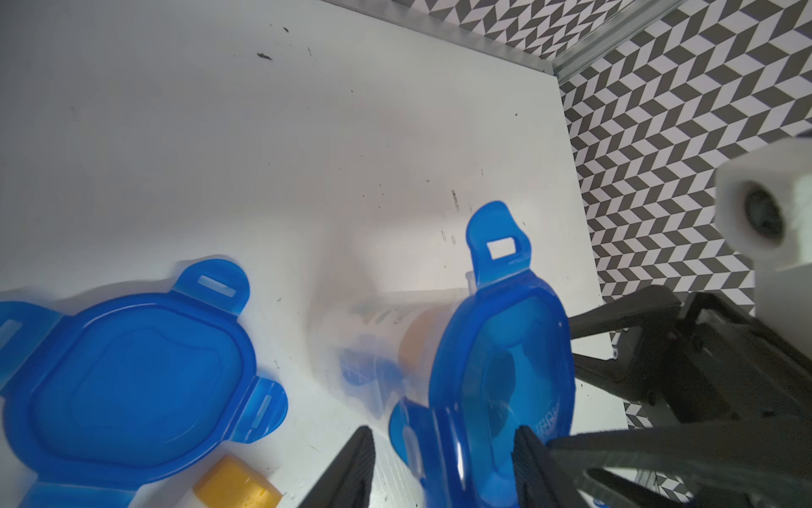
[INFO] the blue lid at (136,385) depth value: 6 in
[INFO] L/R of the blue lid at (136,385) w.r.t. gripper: left
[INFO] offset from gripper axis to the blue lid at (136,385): left 6 in; down 1 in
